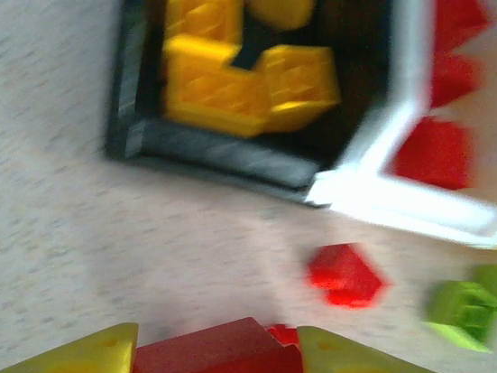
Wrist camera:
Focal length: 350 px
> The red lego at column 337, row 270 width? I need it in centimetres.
4.0 centimetres.
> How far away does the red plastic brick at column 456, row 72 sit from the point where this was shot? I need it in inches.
8.9 inches.
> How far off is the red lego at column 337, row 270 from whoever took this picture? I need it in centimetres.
18.4 centimetres.
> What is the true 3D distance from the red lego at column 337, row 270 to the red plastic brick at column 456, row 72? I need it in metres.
0.158 metres.
